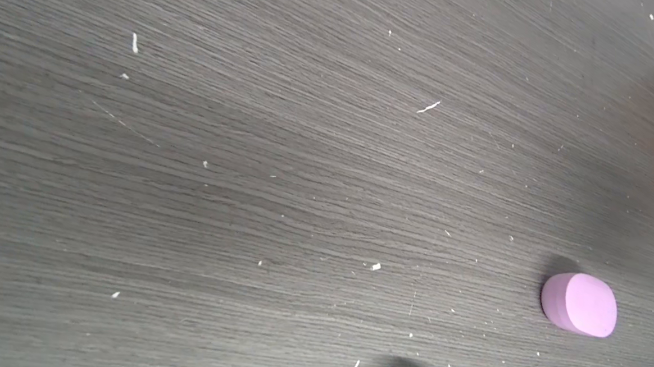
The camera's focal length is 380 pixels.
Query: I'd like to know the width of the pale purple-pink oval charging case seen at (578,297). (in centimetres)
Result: 4.2cm.
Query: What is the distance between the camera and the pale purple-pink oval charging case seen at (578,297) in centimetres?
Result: 27.3cm.
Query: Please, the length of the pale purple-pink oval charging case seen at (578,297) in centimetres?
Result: 5.9cm.
